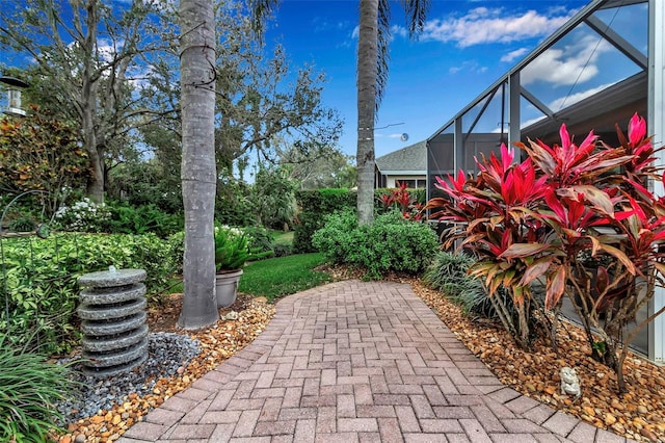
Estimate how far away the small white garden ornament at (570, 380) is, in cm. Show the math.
Opposite edges: (568, 366), (571, 396)
Actual span ≈ 19.5 cm
Span in the image = √((571 − 568)² + (396 − 366)²) = 30 px
Focal length ≈ 300 px
Depth = focal length × actual span / span in the image = 300 × 19.5 / 30 = 195.0 cm
